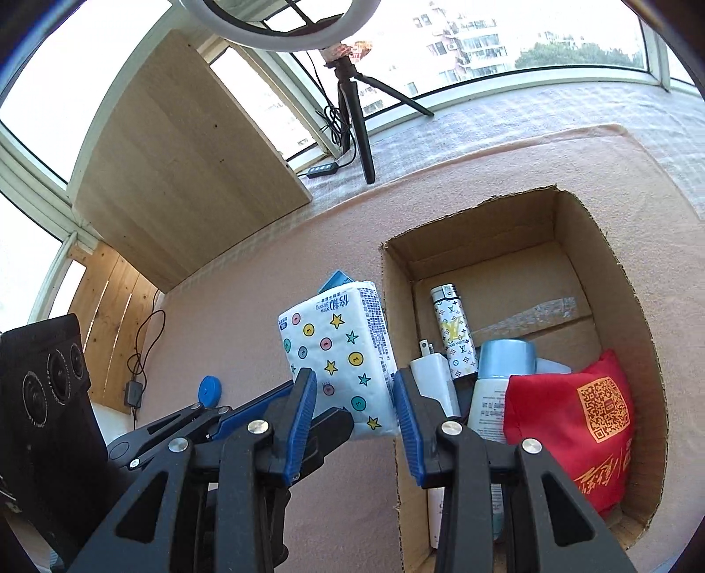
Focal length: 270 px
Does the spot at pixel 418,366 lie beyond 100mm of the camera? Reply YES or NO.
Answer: YES.
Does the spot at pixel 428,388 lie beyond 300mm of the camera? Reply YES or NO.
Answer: NO.
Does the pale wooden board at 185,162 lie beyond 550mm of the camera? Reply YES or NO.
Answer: NO.
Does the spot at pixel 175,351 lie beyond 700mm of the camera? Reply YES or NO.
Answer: NO.
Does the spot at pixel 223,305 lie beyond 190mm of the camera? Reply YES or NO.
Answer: YES.
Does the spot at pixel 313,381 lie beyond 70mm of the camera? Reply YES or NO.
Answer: YES.
